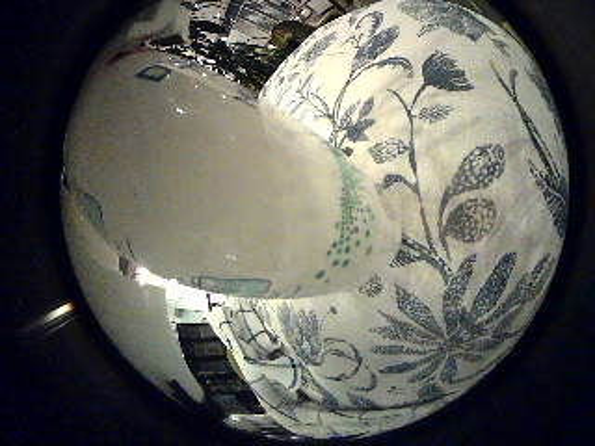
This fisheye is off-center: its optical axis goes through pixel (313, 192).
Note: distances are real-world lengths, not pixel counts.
What is the direct line distance between the spot at pixel (365,95) and the spot at pixel (339,88)?
My estimate is 35 mm.
i need the depth for the spot at pixel (413,88)
About 63 mm from the camera.
Between the spot at pixel (400,136) and the spot at pixel (333,277), what's the distance?
~77 mm
Find the distance between the spot at pixel (339,88) and the camera.
Looks like 111 mm.
Say whether the spot at pixel (333,277) is located less than 20 mm from the camera that shot this. Write 1 for yes and 0 for no.
0
Tell which is farther away: the spot at pixel (365,95) or the spot at pixel (404,196).
Looks like the spot at pixel (365,95).
